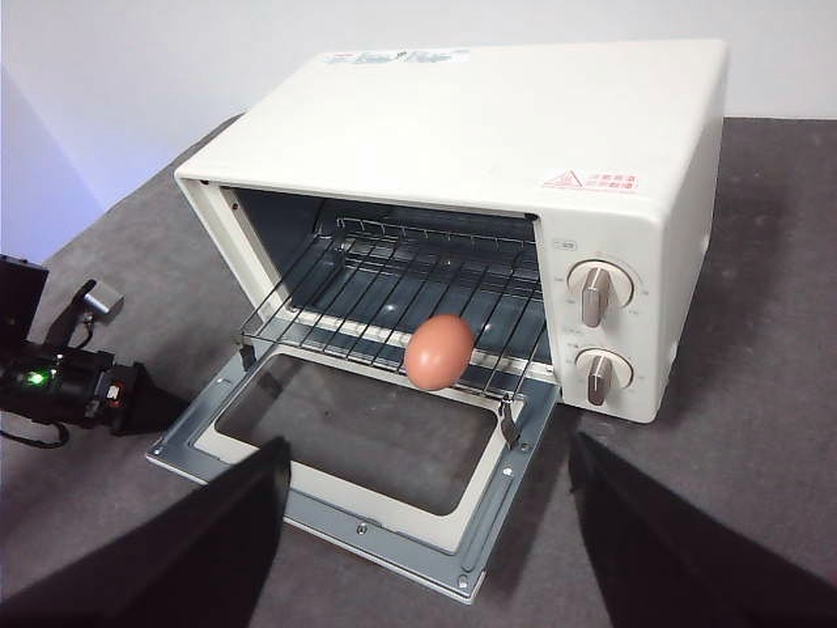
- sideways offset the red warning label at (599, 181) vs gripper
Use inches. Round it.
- Best guess: 4 inches to the right.
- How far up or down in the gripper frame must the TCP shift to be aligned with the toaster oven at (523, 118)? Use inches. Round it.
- It's 2 inches up.
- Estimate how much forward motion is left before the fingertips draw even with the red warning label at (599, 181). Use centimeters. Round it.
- Approximately 22 centimeters.
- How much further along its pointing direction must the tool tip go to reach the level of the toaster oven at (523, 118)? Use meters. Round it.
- 0.30 meters.
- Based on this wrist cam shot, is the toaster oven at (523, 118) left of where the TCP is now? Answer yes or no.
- No.
